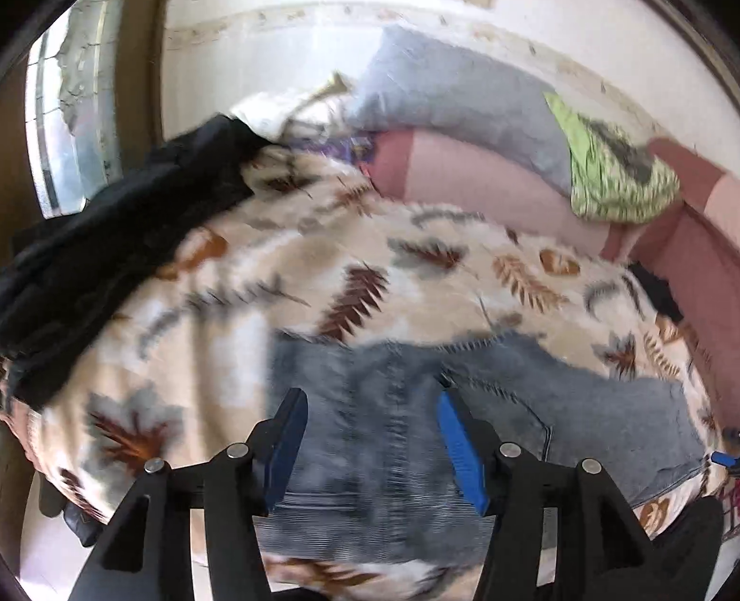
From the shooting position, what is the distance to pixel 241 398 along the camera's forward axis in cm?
22.9

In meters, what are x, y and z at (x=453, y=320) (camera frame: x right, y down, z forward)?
(0.106, 0.025, 0.360)

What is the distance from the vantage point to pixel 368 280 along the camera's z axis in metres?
0.391

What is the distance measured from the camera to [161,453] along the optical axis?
172mm

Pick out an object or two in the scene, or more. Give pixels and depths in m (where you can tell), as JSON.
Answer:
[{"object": "green patterned cushion", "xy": [615, 178]}, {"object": "cream blanket", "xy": [287, 259], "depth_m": 0.356}, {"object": "grey cushion", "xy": [458, 102], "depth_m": 0.544}]

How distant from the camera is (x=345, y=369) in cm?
23.3

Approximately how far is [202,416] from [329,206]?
16.57 inches

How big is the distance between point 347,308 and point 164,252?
0.284 metres

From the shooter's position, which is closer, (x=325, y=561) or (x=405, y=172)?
(x=325, y=561)

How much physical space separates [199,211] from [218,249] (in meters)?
0.122

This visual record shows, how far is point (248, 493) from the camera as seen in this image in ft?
0.191

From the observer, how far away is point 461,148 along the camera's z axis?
62.4cm

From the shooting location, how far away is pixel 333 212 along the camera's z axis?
1.650 feet

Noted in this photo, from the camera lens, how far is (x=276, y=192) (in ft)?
1.819

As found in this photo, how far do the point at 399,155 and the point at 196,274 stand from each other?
21.10 inches

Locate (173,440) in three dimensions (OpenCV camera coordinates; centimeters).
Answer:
(-16.6, 11.5, 18.4)

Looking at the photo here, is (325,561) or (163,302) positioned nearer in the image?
(325,561)

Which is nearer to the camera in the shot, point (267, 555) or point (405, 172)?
point (267, 555)
